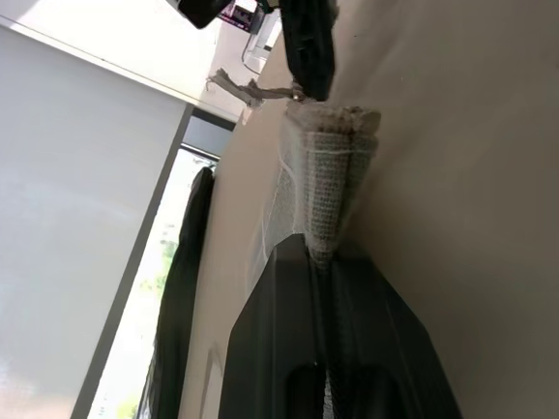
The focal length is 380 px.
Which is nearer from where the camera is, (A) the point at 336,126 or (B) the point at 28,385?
(A) the point at 336,126

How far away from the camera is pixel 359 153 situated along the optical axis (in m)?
0.071

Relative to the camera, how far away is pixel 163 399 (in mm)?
456

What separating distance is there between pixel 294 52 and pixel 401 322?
0.159 metres

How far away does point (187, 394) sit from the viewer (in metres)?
0.474

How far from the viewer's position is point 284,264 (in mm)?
75

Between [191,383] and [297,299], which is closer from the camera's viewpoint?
[297,299]

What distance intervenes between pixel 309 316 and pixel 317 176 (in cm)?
2.6

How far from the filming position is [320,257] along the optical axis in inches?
2.98

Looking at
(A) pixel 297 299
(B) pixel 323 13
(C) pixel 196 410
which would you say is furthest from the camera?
(C) pixel 196 410

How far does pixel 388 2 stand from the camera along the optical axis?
0.221 m

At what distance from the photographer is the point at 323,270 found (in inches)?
2.97

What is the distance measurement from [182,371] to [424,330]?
0.490 meters

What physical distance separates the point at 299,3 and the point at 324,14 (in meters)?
0.013

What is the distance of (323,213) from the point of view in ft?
0.243

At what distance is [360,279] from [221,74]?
17.1cm

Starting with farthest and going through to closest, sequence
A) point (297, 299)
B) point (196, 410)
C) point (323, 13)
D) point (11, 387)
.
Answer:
point (11, 387) → point (196, 410) → point (323, 13) → point (297, 299)

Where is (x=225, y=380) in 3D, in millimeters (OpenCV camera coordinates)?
(-9, 29, 63)

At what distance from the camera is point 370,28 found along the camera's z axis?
231 millimetres

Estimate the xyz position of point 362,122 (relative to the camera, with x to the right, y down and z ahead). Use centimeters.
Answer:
(1.6, -1.6, 7.2)

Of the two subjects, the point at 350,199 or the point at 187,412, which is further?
the point at 187,412

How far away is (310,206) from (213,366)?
14.01 inches

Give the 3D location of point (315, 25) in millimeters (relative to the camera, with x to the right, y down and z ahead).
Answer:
(17, -88, 182)
